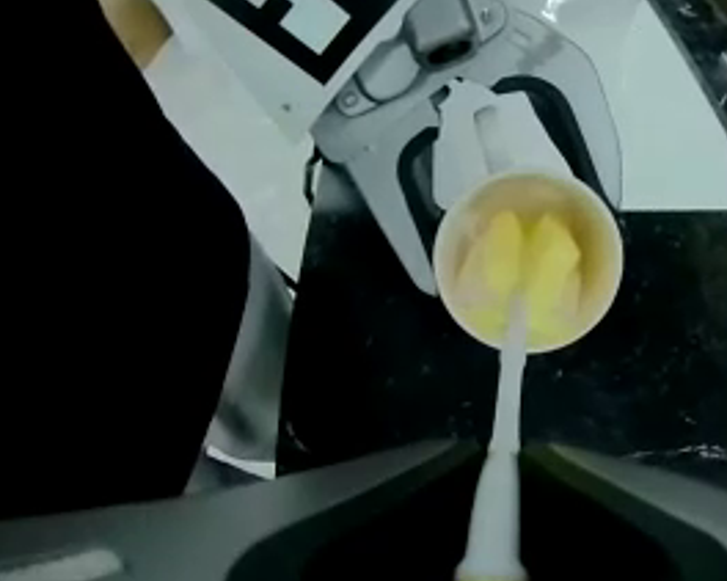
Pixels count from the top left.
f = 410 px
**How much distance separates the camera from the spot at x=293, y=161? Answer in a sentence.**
Judging by eye, the spot at x=293, y=161 is 1473 millimeters from the camera.

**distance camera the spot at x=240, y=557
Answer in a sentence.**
The image puts the spot at x=240, y=557 at a depth of 54 millimeters.

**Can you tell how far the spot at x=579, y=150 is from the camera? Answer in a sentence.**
The distance from the camera to the spot at x=579, y=150 is 164 millimeters.

